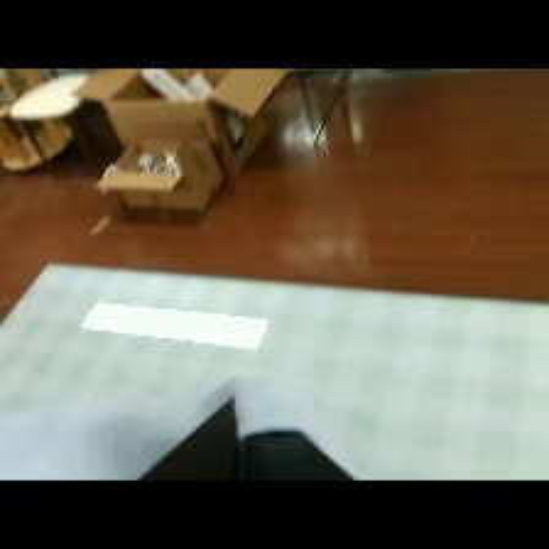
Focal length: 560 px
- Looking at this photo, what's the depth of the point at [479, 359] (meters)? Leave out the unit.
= 0.702
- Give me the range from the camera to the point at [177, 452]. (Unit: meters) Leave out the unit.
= 0.146
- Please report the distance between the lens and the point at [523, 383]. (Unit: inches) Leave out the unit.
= 26.2
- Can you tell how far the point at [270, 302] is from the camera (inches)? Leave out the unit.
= 33.9
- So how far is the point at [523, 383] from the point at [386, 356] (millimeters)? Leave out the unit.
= 163
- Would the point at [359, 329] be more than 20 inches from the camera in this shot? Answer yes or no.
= Yes
